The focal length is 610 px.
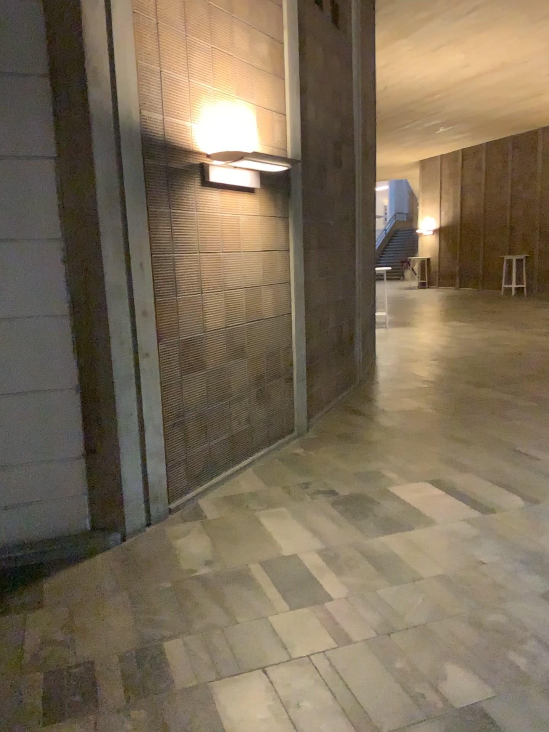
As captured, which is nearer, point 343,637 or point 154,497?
point 343,637

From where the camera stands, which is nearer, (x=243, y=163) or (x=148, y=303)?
(x=148, y=303)

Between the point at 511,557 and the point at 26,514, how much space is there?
8.46ft

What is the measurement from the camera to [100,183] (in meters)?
3.11

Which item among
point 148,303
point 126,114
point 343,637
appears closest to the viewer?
point 343,637

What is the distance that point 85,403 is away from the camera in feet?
11.0

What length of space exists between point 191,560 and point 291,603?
0.64m

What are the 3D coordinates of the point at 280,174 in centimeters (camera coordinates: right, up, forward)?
(5, 140, 464)

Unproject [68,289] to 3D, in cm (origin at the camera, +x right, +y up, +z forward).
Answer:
(-109, 37, 322)

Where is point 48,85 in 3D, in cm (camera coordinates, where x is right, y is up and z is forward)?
(-112, 136, 304)

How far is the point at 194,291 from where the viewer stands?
3814 mm

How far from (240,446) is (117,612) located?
73.3 inches

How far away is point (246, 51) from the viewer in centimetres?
409

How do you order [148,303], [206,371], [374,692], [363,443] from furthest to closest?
[363,443]
[206,371]
[148,303]
[374,692]

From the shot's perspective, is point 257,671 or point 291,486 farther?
point 291,486

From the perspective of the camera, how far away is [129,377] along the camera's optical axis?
3332 mm

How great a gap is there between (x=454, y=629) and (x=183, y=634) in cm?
111

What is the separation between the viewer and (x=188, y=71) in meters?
3.60

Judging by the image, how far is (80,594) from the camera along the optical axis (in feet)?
9.23

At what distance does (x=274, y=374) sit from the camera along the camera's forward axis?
480cm

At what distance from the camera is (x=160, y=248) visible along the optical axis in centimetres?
351

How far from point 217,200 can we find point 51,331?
4.58 ft

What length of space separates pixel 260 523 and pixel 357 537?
0.57 metres
